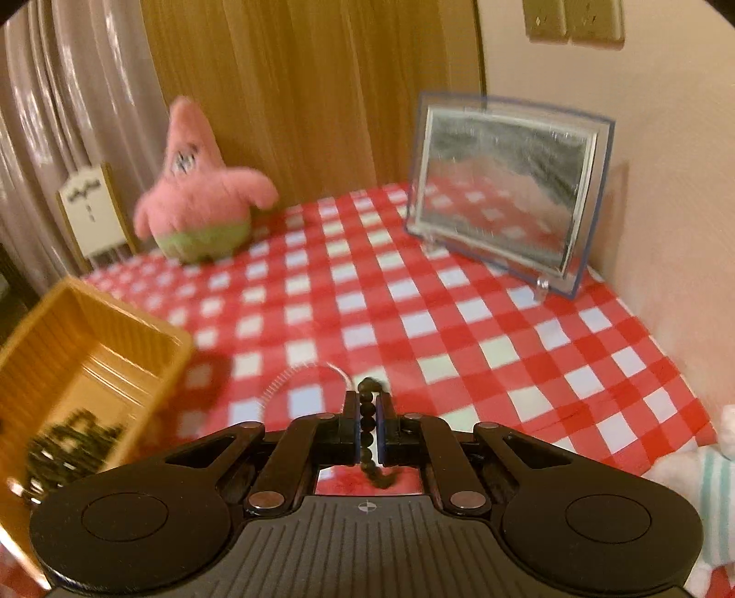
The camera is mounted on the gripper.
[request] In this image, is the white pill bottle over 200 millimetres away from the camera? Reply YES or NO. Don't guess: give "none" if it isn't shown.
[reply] none
[request] Camera distance of the spot at pixel x=355, y=371? Answer in a sentence.
[reply] Measured from the camera, the spot at pixel x=355, y=371 is 282 millimetres away.
[request] Where along the depth axis is the plush star, counting from the camera? Answer in a sentence. Don't guess: give "none" if it isn't shown.
[reply] From the lens, the plush star is about 397 millimetres away.
[request] Locate an orange tray and estimate the distance from the camera (millimetres). Don't guess: give "none" if it isn't shown.
[reply] x=106, y=331, 296 millimetres
[request] Is distance camera to the spot at pixel x=573, y=106 smaller than 700 millimetres? Reply YES or NO.
[reply] YES.
